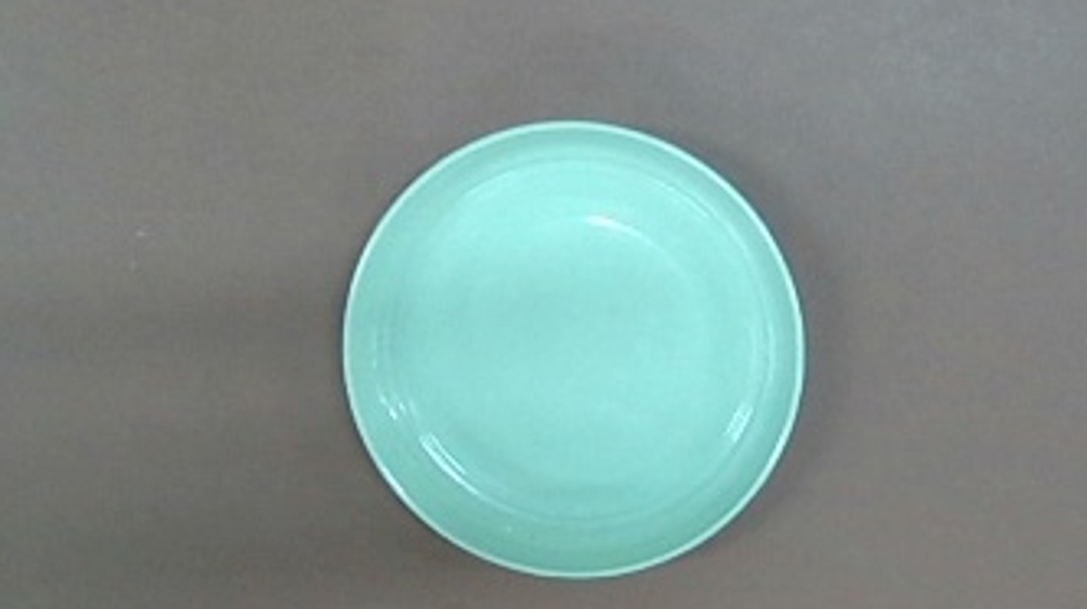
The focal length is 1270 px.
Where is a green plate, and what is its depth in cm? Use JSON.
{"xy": [574, 319], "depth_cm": 56.1}
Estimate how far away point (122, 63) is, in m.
0.54
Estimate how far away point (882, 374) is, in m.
0.57
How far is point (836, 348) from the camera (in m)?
0.57
